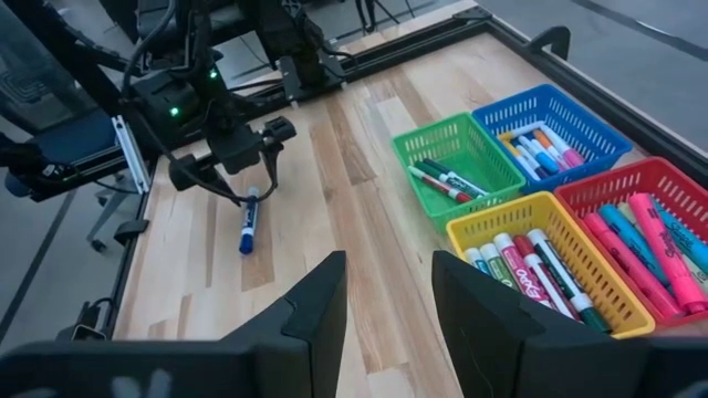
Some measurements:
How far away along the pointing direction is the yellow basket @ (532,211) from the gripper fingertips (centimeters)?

~25.2 centimeters

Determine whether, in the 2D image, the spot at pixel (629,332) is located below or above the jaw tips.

Below

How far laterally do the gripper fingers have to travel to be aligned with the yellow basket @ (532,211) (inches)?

Right by 6.9 inches

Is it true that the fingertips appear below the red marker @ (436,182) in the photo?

Yes

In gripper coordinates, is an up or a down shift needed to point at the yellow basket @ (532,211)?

Down

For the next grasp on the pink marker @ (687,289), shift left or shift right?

Right

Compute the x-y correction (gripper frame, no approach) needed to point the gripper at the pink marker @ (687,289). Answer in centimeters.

Right by 26.5 centimeters, down by 11.6 centimeters

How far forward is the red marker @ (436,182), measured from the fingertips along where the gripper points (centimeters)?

~35.5 centimeters

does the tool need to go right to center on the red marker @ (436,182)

Yes

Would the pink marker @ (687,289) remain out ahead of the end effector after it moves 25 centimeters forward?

No

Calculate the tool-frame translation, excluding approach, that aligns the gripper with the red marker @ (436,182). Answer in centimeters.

Right by 9.5 centimeters, down by 8.8 centimeters

